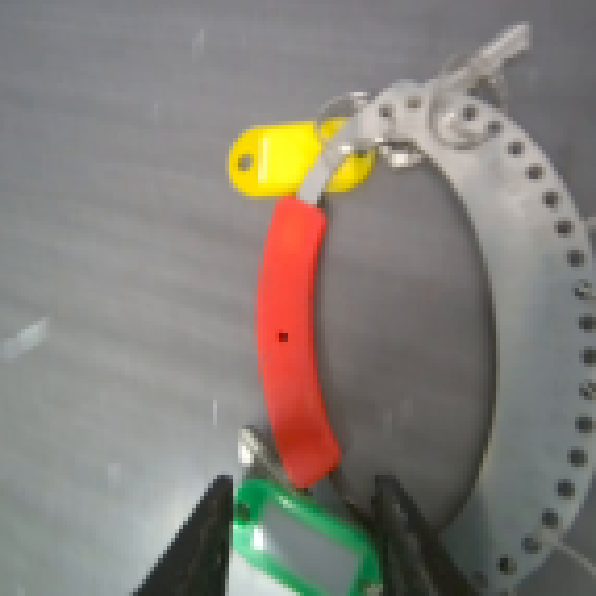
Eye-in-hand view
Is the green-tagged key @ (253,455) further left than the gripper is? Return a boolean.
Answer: true
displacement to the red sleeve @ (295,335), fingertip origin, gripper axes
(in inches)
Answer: Estimate: 0.1in left, 1.3in up and 1.0in forward.
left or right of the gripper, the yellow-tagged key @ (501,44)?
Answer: Confirmed: right.
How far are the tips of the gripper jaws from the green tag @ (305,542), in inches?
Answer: About 0.7in from the green tag @ (305,542).
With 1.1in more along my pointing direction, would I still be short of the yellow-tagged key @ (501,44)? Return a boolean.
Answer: true
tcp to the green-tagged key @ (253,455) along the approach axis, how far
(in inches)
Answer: Still 0.5in.
